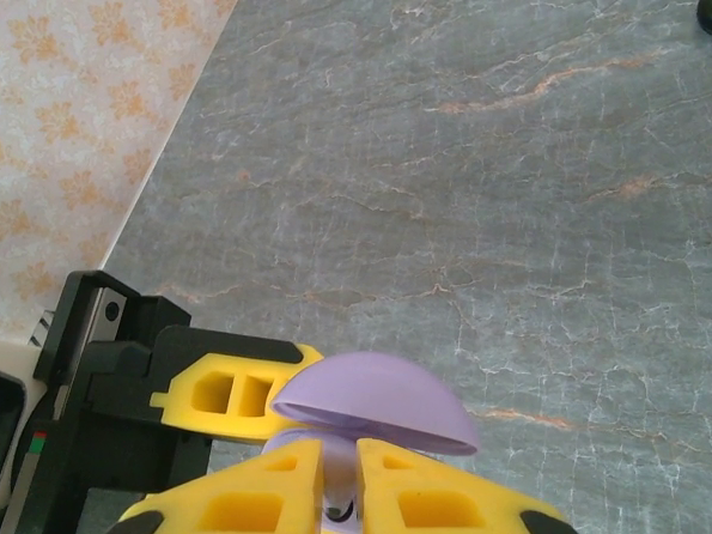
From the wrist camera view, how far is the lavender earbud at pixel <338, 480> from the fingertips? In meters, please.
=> The gap is 0.008 meters.
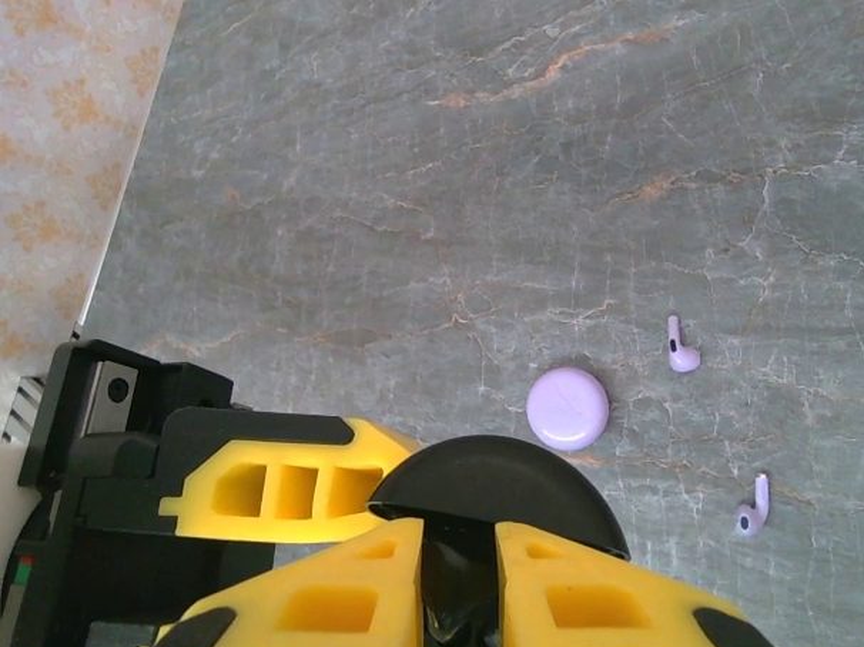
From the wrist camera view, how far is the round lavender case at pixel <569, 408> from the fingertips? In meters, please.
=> The gap is 0.241 meters.
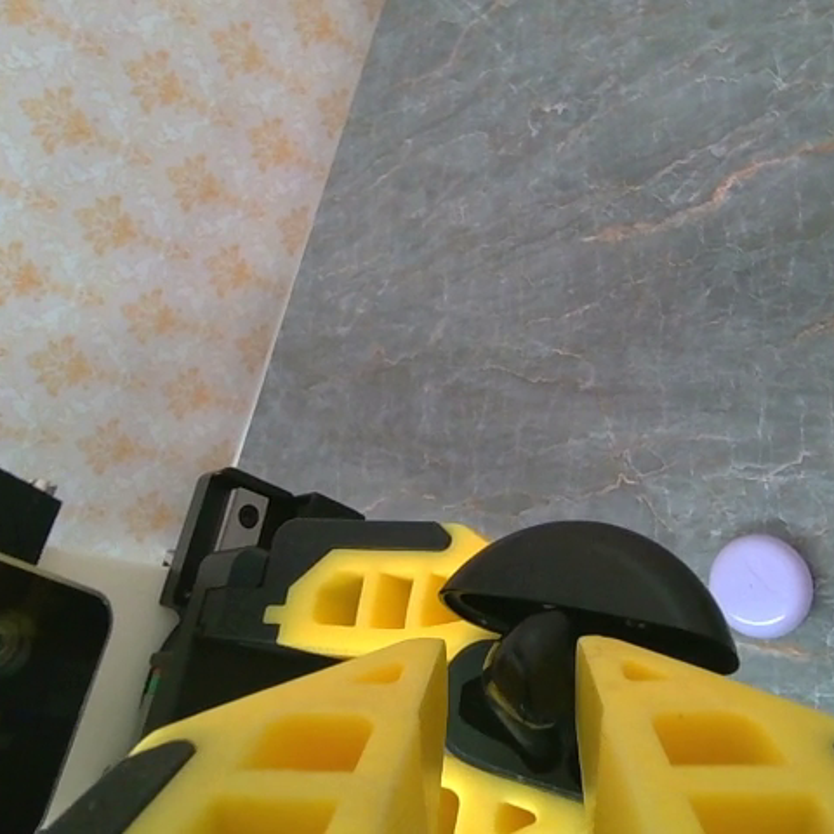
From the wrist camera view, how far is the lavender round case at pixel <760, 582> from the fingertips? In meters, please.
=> The gap is 0.265 meters.
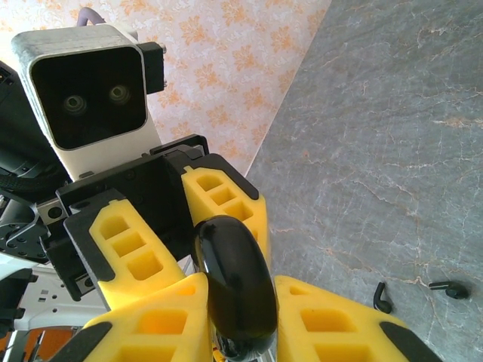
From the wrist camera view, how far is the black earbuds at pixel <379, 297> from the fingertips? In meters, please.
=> The gap is 0.270 meters.
